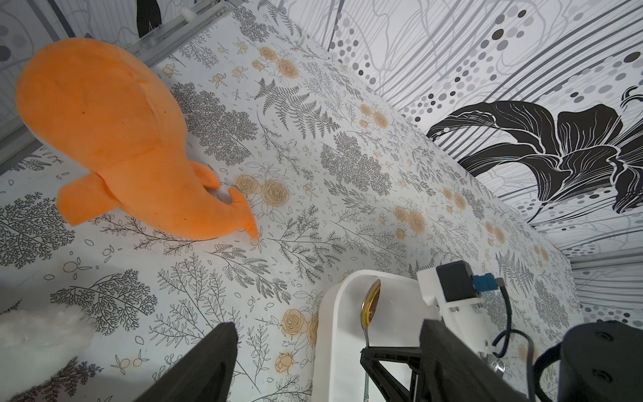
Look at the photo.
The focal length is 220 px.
[request] From where this photo was taken, how far away is the storage box @ (325, 331) in cm? Leave out the unit.
[reply] 25.6
[request] Determine whether the orange plush toy @ (115, 138) is located at a distance greater than 38 cm from the camera.
[reply] no
[request] Which of pixel (539, 137) or the spoon @ (369, 306) is the shorter distance from the camera?
[reply] spoon @ (369, 306)
[request] Is pixel (498, 59) at a shallower depth than pixel (283, 146)?
[reply] no
[request] The storage box @ (325, 331) is how far from the spoon @ (369, 306) in cm? Leave out the unit.
[reply] 5.8
[request] Find out if pixel (559, 273) is farther than 43 cm from the camera
[reply] yes
